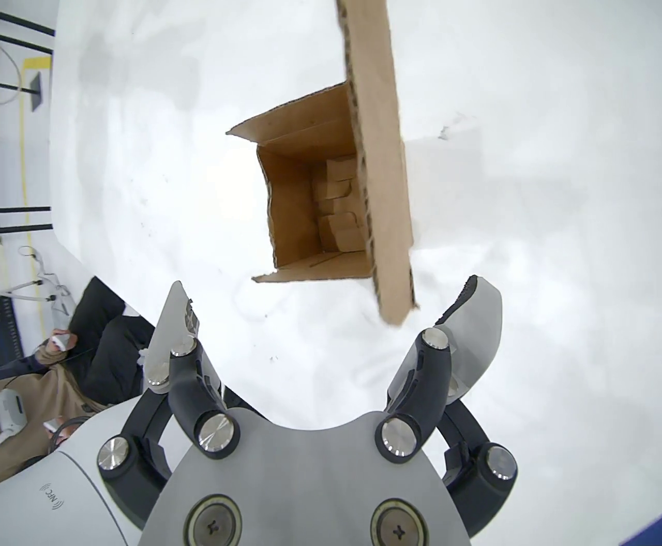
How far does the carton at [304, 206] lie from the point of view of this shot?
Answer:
20.7 cm.
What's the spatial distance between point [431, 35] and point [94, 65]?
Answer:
47.9 cm.
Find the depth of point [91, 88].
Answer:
36.6 cm.
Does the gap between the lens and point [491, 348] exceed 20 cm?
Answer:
Nope.
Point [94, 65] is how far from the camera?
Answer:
35.1 cm.
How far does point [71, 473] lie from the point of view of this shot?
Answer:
30.0 cm.
